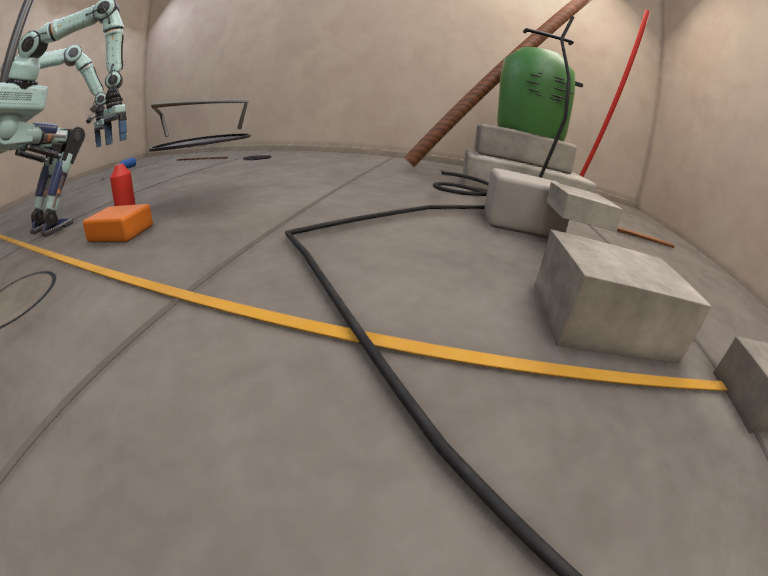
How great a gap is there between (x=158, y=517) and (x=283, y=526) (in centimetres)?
13.2

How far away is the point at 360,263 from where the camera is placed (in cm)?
71.0

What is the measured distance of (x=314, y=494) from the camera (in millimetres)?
267

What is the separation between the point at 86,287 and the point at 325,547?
0.749 m

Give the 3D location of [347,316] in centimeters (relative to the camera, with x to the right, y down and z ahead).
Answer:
(-5.7, 4.4, 49.8)

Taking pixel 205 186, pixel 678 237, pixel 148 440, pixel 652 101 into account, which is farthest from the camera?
pixel 652 101

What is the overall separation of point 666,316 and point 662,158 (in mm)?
2382

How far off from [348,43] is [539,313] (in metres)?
2.581

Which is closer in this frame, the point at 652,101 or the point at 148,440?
the point at 148,440

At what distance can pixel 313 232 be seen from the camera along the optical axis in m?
0.856

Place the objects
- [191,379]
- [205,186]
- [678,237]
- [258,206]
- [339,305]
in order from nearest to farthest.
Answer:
[191,379]
[339,305]
[258,206]
[205,186]
[678,237]

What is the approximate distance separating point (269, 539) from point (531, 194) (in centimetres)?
106.1

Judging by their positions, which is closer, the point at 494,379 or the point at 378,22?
the point at 494,379

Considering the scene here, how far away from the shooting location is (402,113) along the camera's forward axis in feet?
7.521

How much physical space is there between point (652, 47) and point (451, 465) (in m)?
3.264

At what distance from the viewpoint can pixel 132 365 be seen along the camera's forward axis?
0.370 metres

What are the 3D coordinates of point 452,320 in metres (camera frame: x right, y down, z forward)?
(0.119, 0.056, 0.546)

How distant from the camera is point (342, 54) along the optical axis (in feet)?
6.965

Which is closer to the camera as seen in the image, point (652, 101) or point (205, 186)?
point (205, 186)

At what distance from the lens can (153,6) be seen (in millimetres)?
1952

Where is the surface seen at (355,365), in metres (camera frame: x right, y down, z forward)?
(-0.039, 0.107, 0.435)

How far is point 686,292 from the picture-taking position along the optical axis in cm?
41.7

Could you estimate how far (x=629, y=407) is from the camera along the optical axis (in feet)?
1.207
